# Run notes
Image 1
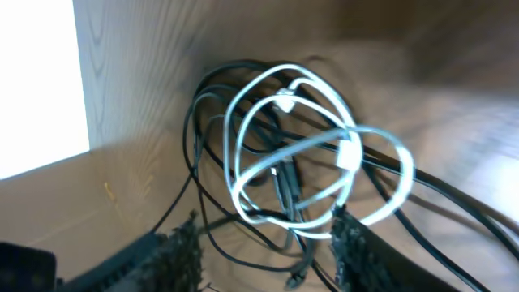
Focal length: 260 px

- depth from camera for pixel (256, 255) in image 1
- 307 millimeters.
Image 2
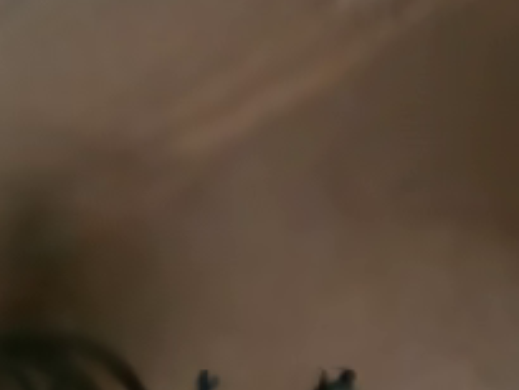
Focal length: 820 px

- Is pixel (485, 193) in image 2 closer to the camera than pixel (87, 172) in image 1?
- Yep.
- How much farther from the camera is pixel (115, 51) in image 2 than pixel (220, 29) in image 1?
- 258 millimeters.
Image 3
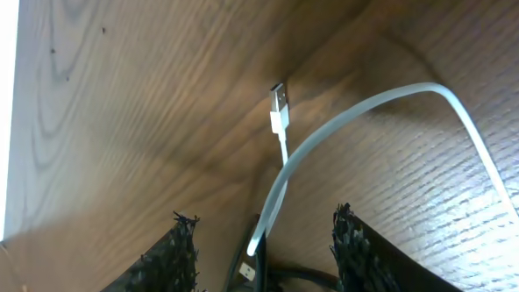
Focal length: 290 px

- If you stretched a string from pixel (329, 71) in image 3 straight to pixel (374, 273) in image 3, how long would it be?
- 108 millimeters.
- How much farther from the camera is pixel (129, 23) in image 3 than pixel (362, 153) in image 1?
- 66 millimeters.
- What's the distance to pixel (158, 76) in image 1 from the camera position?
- 331 millimeters.
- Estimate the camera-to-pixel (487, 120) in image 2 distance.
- 357 millimeters.
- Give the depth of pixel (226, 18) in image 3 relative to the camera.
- 175 millimeters.
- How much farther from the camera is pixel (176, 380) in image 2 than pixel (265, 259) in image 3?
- 175 millimeters.
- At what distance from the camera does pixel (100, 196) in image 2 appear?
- 445 millimeters.
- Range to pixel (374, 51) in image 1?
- 139 millimeters.
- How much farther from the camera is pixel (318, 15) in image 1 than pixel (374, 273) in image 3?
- 89 millimeters.
